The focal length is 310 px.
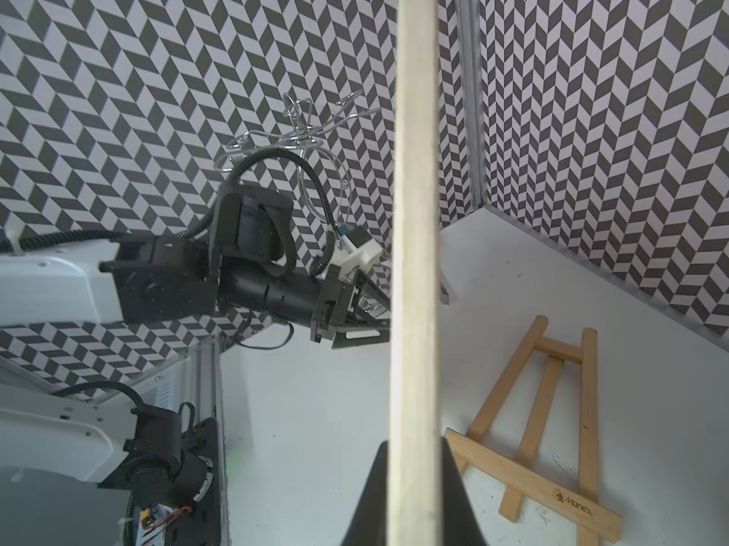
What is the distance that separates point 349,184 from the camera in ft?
2.23

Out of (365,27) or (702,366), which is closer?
(702,366)

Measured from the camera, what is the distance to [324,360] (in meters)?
0.57

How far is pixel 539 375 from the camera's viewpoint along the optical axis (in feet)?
1.44

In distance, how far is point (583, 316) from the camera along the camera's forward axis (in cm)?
48.7

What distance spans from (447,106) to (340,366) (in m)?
0.55

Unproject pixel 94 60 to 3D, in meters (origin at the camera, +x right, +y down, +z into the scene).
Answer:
(-0.373, -0.275, 0.455)

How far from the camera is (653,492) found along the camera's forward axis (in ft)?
1.02

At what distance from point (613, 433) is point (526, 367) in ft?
0.41

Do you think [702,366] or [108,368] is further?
[108,368]

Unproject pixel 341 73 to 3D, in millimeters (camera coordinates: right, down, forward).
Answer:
(-40, -342, 574)

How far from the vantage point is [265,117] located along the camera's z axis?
0.57 meters

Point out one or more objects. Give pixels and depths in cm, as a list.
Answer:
- patterned wall [644, 141]: 39.5 cm

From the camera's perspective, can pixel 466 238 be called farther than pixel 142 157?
Yes

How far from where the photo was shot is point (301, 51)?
0.54 metres

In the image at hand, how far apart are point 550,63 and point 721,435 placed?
1.716 ft

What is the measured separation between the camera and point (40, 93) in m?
0.46

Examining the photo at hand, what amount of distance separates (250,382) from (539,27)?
2.446 feet
